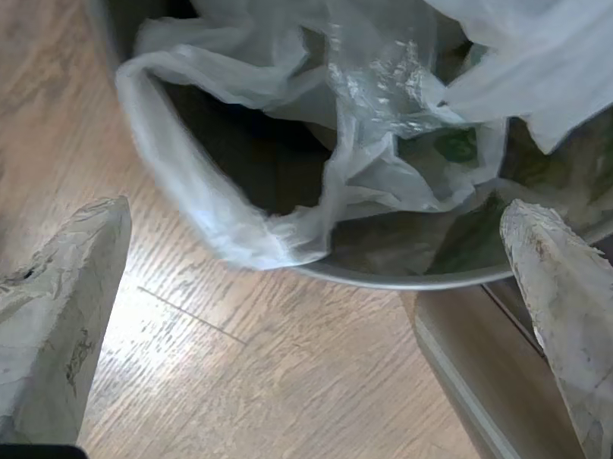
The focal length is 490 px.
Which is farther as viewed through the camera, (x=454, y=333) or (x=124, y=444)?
(x=124, y=444)

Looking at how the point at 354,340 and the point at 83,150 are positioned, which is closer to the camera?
the point at 83,150

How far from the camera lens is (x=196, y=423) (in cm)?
55.4

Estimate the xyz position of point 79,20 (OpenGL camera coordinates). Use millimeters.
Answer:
(-184, 170, -388)

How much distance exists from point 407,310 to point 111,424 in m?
0.358

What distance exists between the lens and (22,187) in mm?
432

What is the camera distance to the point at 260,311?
0.505m

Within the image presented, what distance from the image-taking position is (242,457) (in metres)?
0.577

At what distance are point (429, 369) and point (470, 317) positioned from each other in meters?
0.150

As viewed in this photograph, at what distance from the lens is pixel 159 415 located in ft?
1.796

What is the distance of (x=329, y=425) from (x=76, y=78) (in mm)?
451

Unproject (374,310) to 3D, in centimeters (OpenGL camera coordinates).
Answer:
(7.0, -8.4, -51.8)

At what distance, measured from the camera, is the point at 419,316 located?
514mm

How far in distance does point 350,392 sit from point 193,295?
0.698 ft

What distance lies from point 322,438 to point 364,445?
5.4 cm

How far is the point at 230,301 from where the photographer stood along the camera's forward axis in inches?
19.63

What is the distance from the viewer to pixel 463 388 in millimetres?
417

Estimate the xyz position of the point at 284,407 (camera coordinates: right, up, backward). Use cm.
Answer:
(-2.7, -20.3, -55.5)

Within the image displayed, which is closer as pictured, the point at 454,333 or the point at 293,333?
the point at 454,333

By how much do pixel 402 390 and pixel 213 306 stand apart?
9.34 inches

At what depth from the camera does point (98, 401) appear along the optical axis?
0.532m
